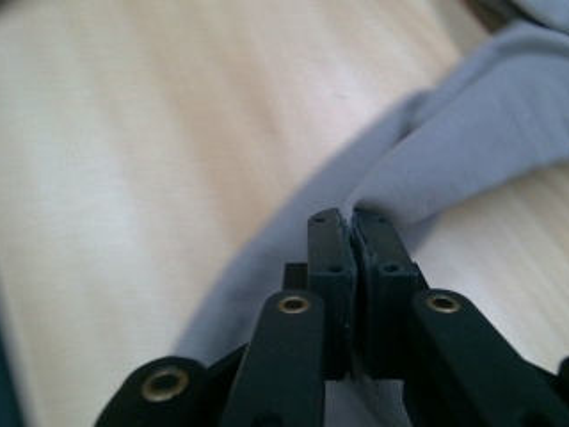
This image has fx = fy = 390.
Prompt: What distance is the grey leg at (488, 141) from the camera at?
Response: 16.8 centimetres

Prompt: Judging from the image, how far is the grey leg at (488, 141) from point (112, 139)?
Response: 16.7 centimetres

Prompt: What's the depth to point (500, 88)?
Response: 17.4 centimetres

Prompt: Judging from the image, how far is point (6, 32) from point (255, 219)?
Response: 14.8 centimetres

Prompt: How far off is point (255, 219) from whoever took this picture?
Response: 16.6 centimetres

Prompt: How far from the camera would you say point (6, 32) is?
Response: 19.0 centimetres

